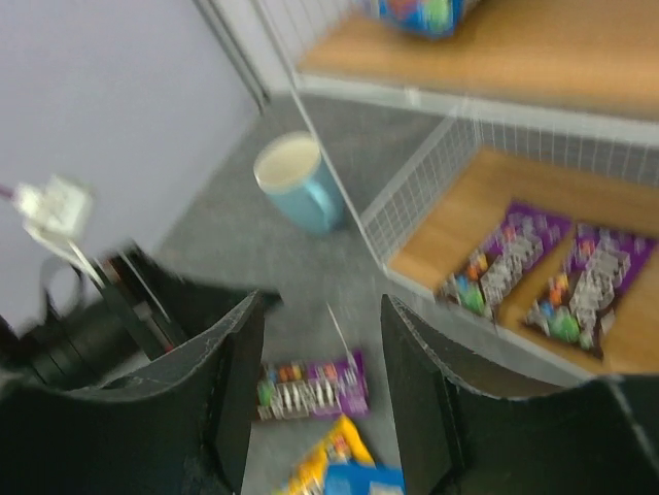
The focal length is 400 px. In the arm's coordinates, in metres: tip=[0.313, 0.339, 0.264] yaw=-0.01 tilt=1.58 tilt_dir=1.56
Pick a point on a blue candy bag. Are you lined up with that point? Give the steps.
Blue candy bag: at (428, 18)
Where the gripper would land if lowered vertically: (442, 456)
Offset right in the picture ≈ 0.069 m (measured parallel to the ground, though from here the point appears left of the landing spot)
Offset up in the picture ≈ 0.127 m
Picture right, in the arm's axes = (cos(yaw), sin(yaw)) = (cos(-0.01), sin(-0.01)) = (1.000, -0.010)
Picture up, in the arm's axes = (-sin(yaw), cos(yaw)) = (0.010, 1.000)
Move = offset right × picture right + offset up × picture up = 0.069 × (1.000, -0.010) + 0.127 × (0.010, 1.000) = (0.070, 0.126) m
New position = tip + move = (0.313, 0.339) + (0.070, 0.126) = (0.383, 0.465) m
Distance to move = √(0.070² + 0.126²) = 0.144 m
Lined up (within 0.02 m)? 0.144 ≥ 0.02, so no
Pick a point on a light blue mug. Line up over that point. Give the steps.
Light blue mug: at (291, 172)
Where the gripper would land if lowered vertically: (442, 456)
Offset right in the picture ≈ -0.109 m
Offset up in the picture ≈ 0.314 m
Picture right, in the arm's axes = (cos(yaw), sin(yaw)) = (cos(-0.01), sin(-0.01)) = (1.000, -0.010)
Picture up, in the arm's axes = (-sin(yaw), cos(yaw)) = (0.010, 1.000)
Move = offset right × picture right + offset up × picture up = -0.109 × (1.000, -0.010) + 0.314 × (0.010, 1.000) = (-0.106, 0.315) m
New position = tip + move = (0.313, 0.339) + (-0.106, 0.315) = (0.207, 0.654) m
Distance to move = √((-0.106)² + 0.315²) = 0.332 m
Already lined up (within 0.02 m)? 0.332 ≥ 0.02, so no
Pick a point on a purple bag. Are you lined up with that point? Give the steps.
Purple bag: at (573, 311)
Where the gripper would land if lowered vertically: (442, 456)
Offset right in the picture ≈ 0.124 m
Offset up in the picture ≈ 0.085 m
Picture right, in the arm's axes = (cos(yaw), sin(yaw)) = (cos(-0.01), sin(-0.01)) = (1.000, -0.010)
Picture up, in the arm's axes = (-sin(yaw), cos(yaw)) = (0.010, 1.000)
Move = offset right × picture right + offset up × picture up = 0.124 × (1.000, -0.010) + 0.085 × (0.010, 1.000) = (0.125, 0.084) m
New position = tip + move = (0.313, 0.339) + (0.125, 0.084) = (0.438, 0.423) m
Distance to move = √(0.125² + 0.084²) = 0.151 m
Lined up (within 0.02 m)? 0.151 ≥ 0.02, so no
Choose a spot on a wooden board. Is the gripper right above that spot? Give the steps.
Wooden board: at (470, 210)
Where the gripper would land if lowered vertically: (442, 456)
Offset right in the picture ≈ 0.077 m
Offset up in the picture ≈ 0.229 m
Picture right, in the arm's axes = (cos(yaw), sin(yaw)) = (cos(-0.01), sin(-0.01)) = (1.000, -0.010)
Picture up, in the arm's axes = (-sin(yaw), cos(yaw)) = (0.010, 1.000)
Move = offset right × picture right + offset up × picture up = 0.077 × (1.000, -0.010) + 0.229 × (0.010, 1.000) = (0.079, 0.228) m
New position = tip + move = (0.313, 0.339) + (0.079, 0.228) = (0.392, 0.567) m
Distance to move = √(0.079² + 0.228²) = 0.241 m
Lined up (within 0.02 m)? 0.241 ≥ 0.02, so no
